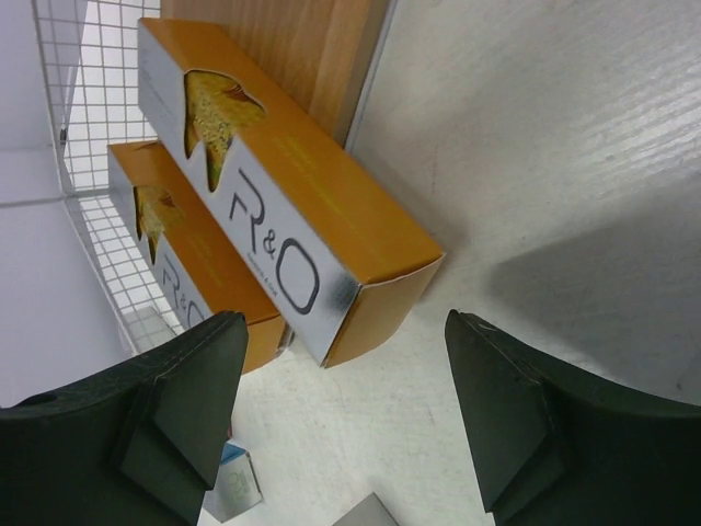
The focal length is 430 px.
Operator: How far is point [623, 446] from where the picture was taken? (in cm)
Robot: It's about 5.6 centimetres away.
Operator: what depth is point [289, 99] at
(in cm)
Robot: Looks like 18.9 centimetres.
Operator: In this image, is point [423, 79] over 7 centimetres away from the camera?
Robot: Yes
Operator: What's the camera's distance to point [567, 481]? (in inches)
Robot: The camera is 2.8 inches from point [567, 481].
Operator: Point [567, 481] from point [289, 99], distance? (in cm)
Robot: Estimated: 17.2 centimetres.
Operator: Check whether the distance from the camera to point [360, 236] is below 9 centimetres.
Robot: No
